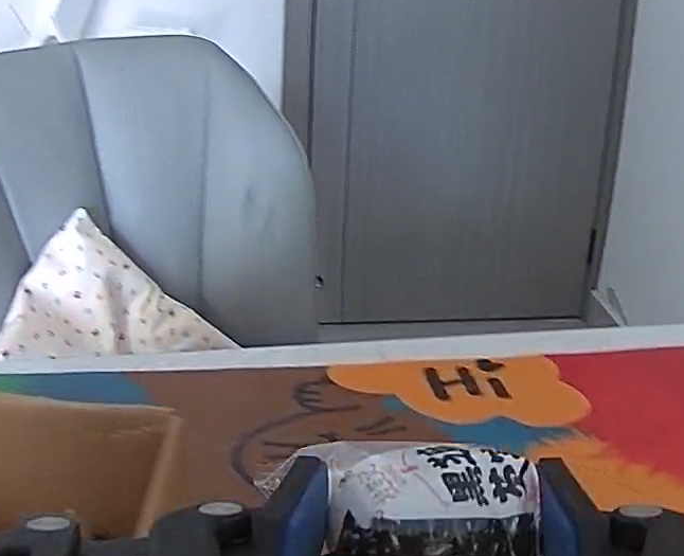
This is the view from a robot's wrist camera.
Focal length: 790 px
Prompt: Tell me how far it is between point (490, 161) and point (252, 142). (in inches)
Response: They're about 45.8 in apart.

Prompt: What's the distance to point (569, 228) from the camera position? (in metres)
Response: Depth: 2.068 m.

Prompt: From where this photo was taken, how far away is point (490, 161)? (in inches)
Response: It's 77.6 in away.

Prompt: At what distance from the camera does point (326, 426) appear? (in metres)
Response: I'd say 0.455 m.

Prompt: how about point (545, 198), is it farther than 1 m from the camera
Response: Yes

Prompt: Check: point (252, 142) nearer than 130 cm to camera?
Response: Yes

